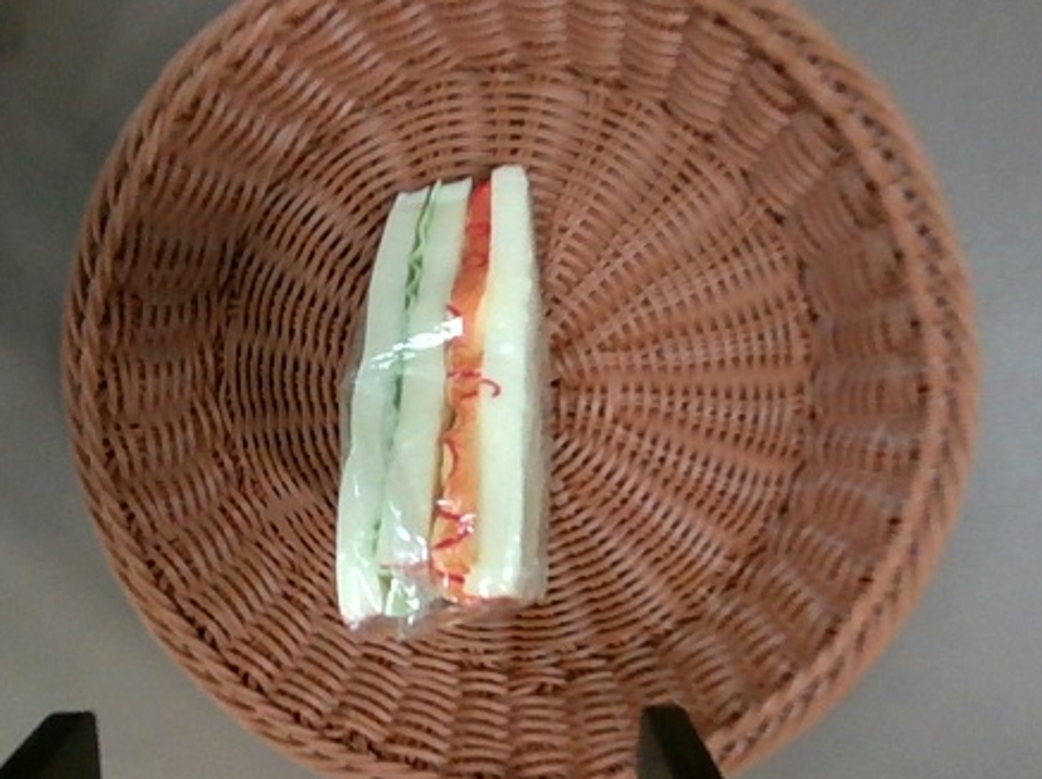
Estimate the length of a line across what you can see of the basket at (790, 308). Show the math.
Real span ≈ 28.7 cm
Edge pixels: (94, 516), (942, 211)
Span in pixels = √((942 − 94)² + (516 − 211)²) = 901 px
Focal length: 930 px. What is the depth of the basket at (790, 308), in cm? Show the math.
Depth = focal length × real span ÷ span in pixels = 930 × 28.7 ÷ 901 = 29.6 cm
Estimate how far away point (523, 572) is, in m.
0.23
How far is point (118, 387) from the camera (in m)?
0.32
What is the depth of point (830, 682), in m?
0.29
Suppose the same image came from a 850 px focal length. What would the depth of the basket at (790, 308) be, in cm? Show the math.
Depth = focal length × real span ÷ span in pixels = 850 × 28.7 ÷ 901 = 27.1 cm
